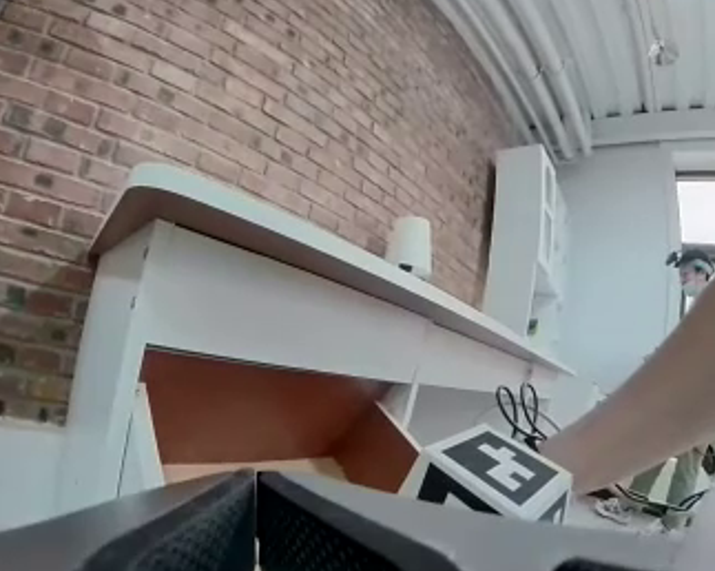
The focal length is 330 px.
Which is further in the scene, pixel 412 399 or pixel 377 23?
pixel 377 23

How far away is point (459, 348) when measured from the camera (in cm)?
46.6

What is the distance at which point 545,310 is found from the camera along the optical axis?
86.93 inches

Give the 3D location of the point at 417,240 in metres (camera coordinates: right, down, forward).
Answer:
(0.190, -0.143, 1.101)

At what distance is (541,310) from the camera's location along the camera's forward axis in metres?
2.213

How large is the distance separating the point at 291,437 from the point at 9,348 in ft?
1.909

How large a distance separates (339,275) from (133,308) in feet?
0.486

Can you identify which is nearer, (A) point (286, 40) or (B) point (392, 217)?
(A) point (286, 40)

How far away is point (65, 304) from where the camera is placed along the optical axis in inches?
19.21

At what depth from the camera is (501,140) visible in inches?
85.36

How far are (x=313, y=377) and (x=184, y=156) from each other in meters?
0.635

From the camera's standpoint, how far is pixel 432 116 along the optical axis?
1493 mm

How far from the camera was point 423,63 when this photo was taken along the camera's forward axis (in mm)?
1459

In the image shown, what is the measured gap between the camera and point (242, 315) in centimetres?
22.1

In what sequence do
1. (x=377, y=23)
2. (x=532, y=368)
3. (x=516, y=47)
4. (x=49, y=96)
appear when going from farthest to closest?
(x=516, y=47), (x=377, y=23), (x=532, y=368), (x=49, y=96)

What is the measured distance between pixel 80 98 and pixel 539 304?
8.219 ft

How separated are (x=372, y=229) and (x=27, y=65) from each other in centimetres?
107.1

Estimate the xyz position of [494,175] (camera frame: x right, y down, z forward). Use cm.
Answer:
(83.9, -65.0, 204.4)

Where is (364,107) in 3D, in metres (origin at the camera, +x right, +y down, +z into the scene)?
(0.048, -0.621, 1.141)

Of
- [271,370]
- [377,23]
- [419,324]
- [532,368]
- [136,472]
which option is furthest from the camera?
[377,23]

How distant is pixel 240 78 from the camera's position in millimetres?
776

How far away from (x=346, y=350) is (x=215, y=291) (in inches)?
5.41
